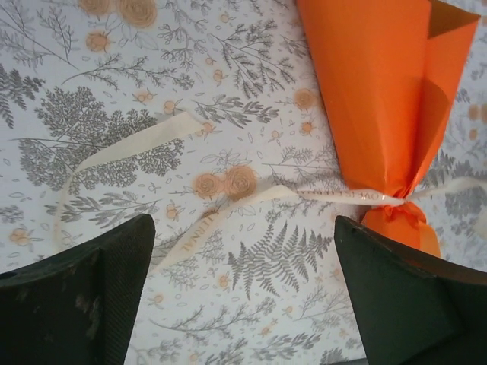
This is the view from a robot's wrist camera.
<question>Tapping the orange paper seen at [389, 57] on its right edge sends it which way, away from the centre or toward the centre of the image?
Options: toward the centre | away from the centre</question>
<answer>toward the centre</answer>
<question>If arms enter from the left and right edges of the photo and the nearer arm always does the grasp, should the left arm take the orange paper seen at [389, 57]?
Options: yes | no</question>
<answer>no</answer>
